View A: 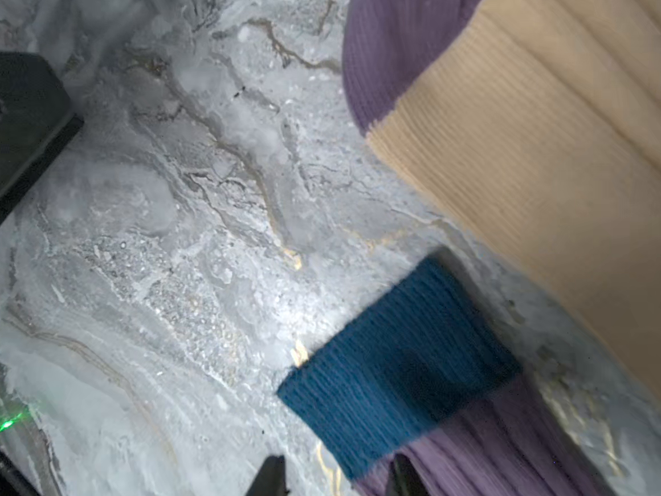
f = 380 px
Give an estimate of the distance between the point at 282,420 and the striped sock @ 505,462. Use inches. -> The vector from the point at 282,420 to the striped sock @ 505,462 has a length of 3.3 inches.
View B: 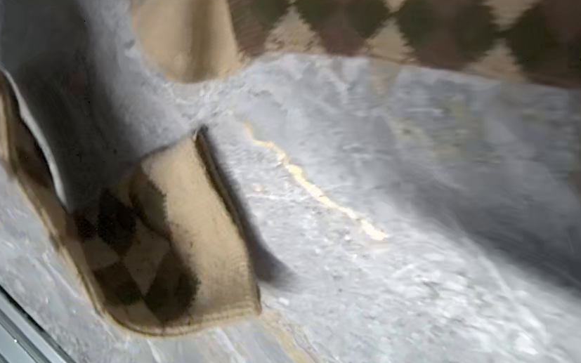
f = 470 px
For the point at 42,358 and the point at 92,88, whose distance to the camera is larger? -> Of the point at 42,358 and the point at 92,88, the one sitting further away is the point at 42,358.
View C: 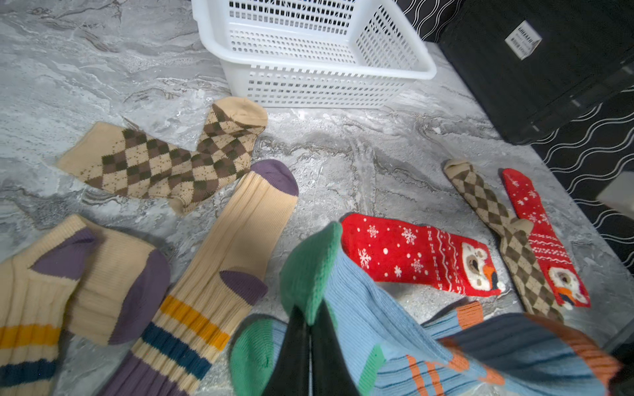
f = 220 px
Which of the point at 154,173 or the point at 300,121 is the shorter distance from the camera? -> Of the point at 154,173 and the point at 300,121, the shallower in depth is the point at 154,173.
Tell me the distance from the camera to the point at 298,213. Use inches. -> The camera sees the point at 298,213 at a depth of 11.4 inches.
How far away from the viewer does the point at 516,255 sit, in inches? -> Measured from the camera, the point at 516,255 is 14.1 inches away.
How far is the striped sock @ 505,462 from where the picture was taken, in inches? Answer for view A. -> The camera depth at the striped sock @ 505,462 is 4.7 inches.
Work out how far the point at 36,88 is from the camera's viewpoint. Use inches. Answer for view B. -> Looking through the camera, the point at 36,88 is about 8.9 inches away.
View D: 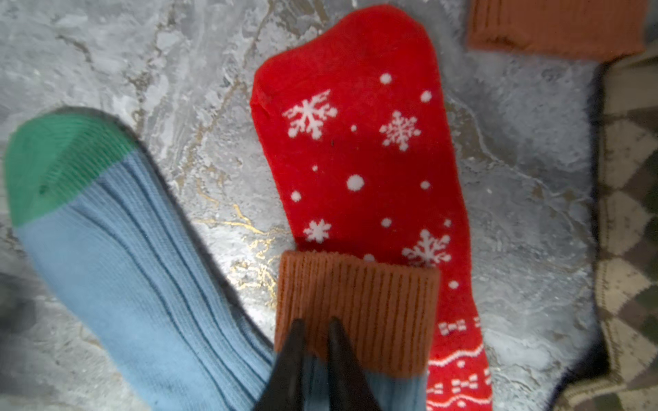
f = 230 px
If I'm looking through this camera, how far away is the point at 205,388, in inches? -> The distance from the camera to the point at 205,388 is 4.9 inches.
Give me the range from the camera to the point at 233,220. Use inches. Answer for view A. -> The camera depth at the point at 233,220 is 6.1 inches.
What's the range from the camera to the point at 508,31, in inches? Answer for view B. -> As far as I can tell, the point at 508,31 is 5.0 inches from the camera.
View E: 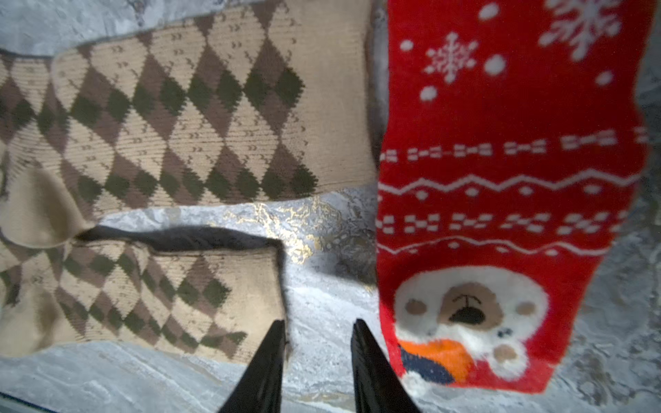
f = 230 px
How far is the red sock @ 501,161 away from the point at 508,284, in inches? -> The actual distance between the red sock @ 501,161 and the point at 508,284 is close to 2.0 inches.
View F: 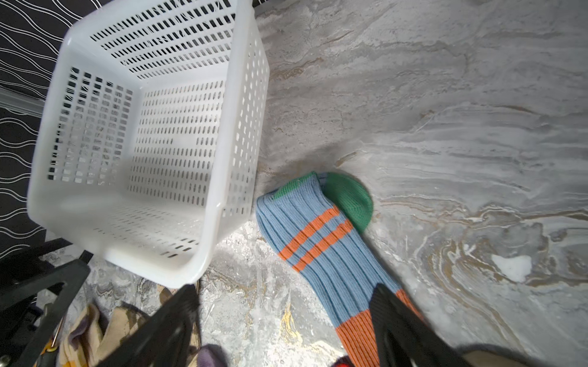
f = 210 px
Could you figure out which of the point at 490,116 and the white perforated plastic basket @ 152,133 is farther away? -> Between the white perforated plastic basket @ 152,133 and the point at 490,116, the one that lies farther from the camera is the white perforated plastic basket @ 152,133.
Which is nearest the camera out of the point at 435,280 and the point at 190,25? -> In the depth comparison of the point at 435,280 and the point at 190,25, the closer one is the point at 435,280.
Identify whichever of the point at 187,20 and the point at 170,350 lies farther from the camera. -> Between the point at 187,20 and the point at 170,350, the more distant from the lens is the point at 187,20.
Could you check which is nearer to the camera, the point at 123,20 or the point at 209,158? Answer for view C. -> From the camera's viewpoint, the closer of the point at 123,20 and the point at 209,158 is the point at 209,158.
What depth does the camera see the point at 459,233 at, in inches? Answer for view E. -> The camera sees the point at 459,233 at a depth of 3.7 inches.
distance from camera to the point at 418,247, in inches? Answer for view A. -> The distance between the lens and the point at 418,247 is 5.0 inches.
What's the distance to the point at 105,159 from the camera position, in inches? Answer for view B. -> The depth of the point at 105,159 is 8.3 inches.
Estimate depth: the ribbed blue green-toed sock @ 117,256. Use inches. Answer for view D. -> The ribbed blue green-toed sock @ 117,256 appears at a camera distance of 4.6 inches.
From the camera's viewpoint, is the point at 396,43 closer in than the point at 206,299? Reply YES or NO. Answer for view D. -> YES
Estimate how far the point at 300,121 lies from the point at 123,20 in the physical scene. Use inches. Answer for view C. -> The 3D distance between the point at 123,20 and the point at 300,121 comes to 12.3 inches.
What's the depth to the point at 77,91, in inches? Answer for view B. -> The point at 77,91 appears at a camera distance of 8.3 inches.
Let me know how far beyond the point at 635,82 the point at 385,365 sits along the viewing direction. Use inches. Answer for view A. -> Depth-wise, the point at 385,365 exceeds the point at 635,82 by 1.2 inches.
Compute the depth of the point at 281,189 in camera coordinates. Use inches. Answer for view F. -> The camera sees the point at 281,189 at a depth of 7.6 inches.
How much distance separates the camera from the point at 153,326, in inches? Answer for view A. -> As far as I can tell, the point at 153,326 is 7.0 inches from the camera.
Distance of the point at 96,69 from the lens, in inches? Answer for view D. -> The depth of the point at 96,69 is 4.2 inches.
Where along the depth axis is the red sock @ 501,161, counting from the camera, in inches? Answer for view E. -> Seen from the camera, the red sock @ 501,161 lies at a depth of 3.3 inches.
